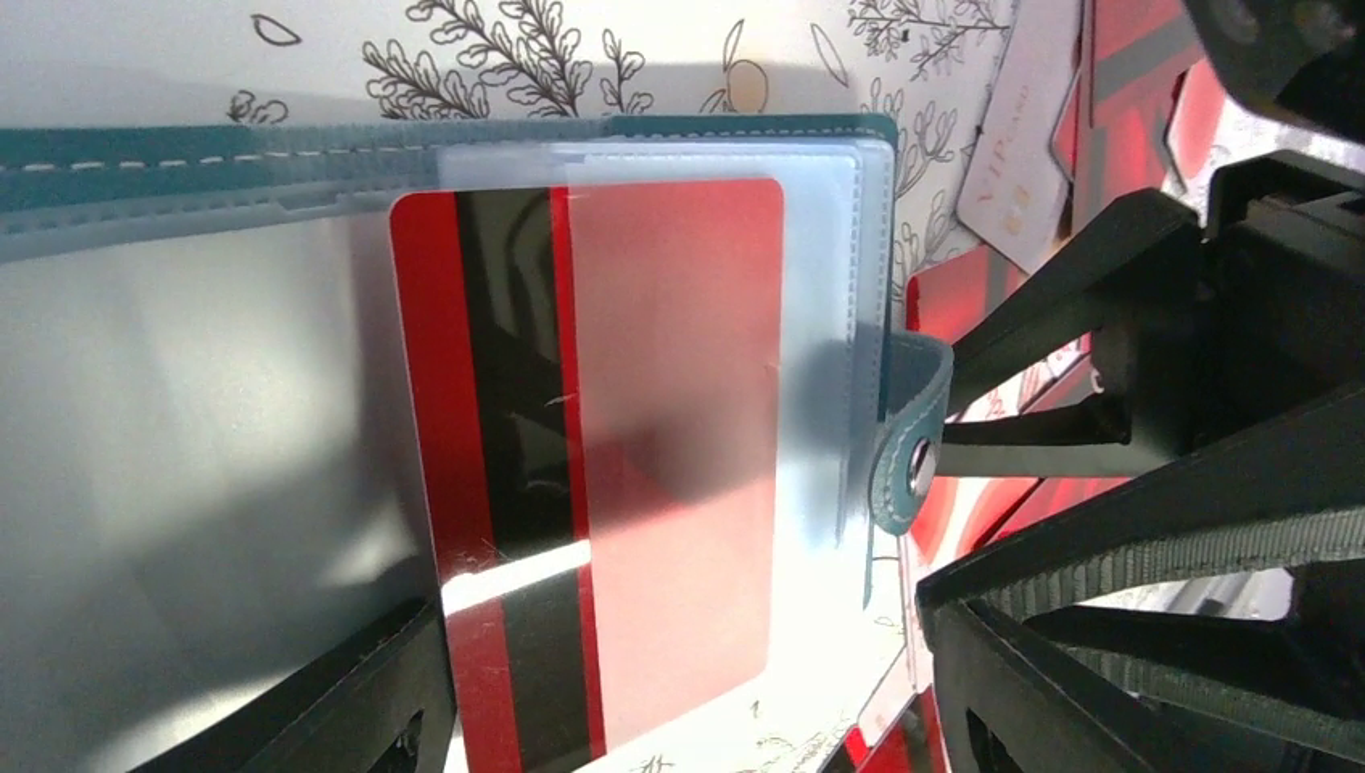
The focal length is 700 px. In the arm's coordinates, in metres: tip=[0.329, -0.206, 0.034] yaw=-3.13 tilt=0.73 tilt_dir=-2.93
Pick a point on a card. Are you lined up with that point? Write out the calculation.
Card: at (589, 293)
Going straight down, the gripper lands at: (641, 595)
Error right in the image ~ -0.007 m
Error up in the image ~ 0.047 m
Image right, in the arm's axes = (cos(yaw), sin(yaw)) = (cos(-3.13), sin(-3.13)) = (-1.000, -0.012)
Image up, in the arm's axes = (-sin(yaw), cos(yaw)) = (0.012, -1.000)
Move = error right * image right + error up * image up = -0.007 * (-1.000, -0.012) + 0.047 * (0.012, -1.000) = (0.008, -0.047) m
Goal = tip + move = (0.329, -0.206) + (0.008, -0.047) = (0.337, -0.253) m
Length of the move = sqrt(0.008**2 + (-0.047)**2) = 0.048 m
Lined up (within 0.02 m)? 0.048 >= 0.02, so no
